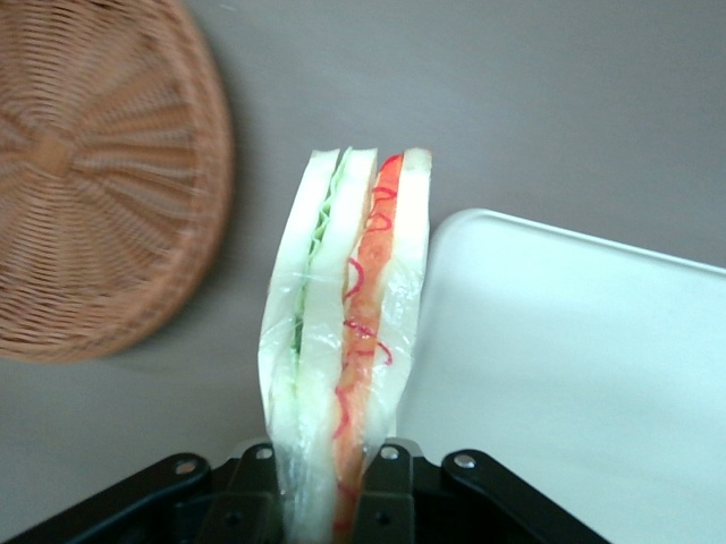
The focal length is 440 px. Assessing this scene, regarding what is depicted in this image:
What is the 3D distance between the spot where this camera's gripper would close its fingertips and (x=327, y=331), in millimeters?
52

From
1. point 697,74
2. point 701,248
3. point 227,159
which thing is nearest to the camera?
point 227,159

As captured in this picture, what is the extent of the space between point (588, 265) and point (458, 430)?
0.530 feet

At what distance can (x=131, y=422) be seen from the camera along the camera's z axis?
0.38m

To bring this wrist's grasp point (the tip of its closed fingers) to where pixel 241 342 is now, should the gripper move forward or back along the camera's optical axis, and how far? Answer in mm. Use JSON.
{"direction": "forward", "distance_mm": 190}

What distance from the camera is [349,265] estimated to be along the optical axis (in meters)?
0.14

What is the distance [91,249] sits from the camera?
13.11 inches

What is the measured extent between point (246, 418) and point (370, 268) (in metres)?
0.28

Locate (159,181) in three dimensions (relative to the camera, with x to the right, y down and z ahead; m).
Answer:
(-0.150, -0.070, 0.318)

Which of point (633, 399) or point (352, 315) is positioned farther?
point (633, 399)

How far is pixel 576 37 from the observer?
29.6 cm

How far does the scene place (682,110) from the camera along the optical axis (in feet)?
0.98

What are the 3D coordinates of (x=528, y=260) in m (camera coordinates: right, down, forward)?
(0.120, -0.013, 0.324)

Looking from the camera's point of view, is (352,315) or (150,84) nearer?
(352,315)

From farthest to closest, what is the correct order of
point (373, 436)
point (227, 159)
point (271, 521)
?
point (227, 159), point (373, 436), point (271, 521)

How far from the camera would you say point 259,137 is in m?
0.32

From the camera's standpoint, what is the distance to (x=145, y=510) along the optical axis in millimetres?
99

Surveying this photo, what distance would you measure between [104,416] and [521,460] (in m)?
0.35

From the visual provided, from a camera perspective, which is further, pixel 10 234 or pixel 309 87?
pixel 10 234

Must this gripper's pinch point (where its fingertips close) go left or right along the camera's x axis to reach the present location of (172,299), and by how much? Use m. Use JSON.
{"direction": "left", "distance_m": 0.115}

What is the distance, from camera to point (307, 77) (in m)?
0.31

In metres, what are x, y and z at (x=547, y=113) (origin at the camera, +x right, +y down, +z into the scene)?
(0.127, -0.115, 0.306)

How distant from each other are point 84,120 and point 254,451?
304 mm

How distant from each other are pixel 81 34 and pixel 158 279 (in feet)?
0.58

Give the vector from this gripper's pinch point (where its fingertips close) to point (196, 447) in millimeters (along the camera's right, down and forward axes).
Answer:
(-133, 93, 212)

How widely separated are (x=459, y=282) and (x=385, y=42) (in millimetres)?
179

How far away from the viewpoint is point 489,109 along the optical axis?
308 millimetres
